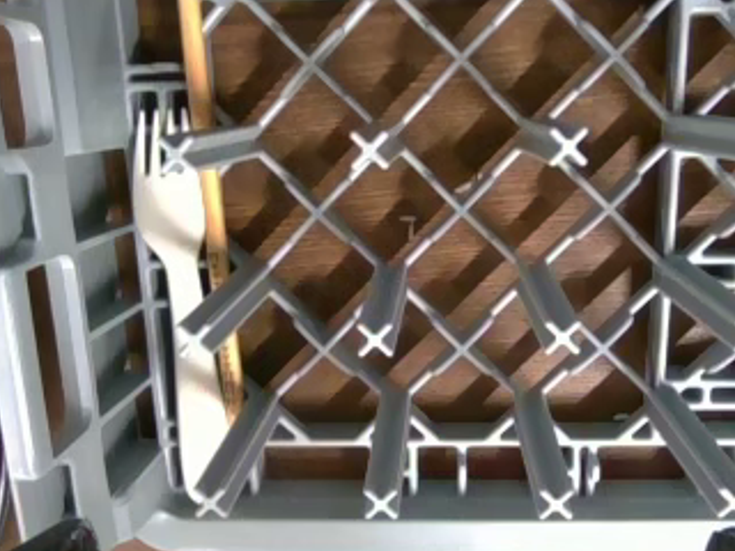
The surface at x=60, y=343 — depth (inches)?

It's roughly 10.2 inches from the lens.

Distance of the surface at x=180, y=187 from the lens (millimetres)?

Close to 279 millimetres.

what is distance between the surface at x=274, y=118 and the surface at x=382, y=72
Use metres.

About 0.046 metres, straight-line.

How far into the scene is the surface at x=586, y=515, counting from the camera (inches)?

The camera is 11.5 inches from the surface at x=586, y=515.

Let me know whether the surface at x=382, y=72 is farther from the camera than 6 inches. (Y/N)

Y.

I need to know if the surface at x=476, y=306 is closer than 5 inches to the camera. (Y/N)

N.

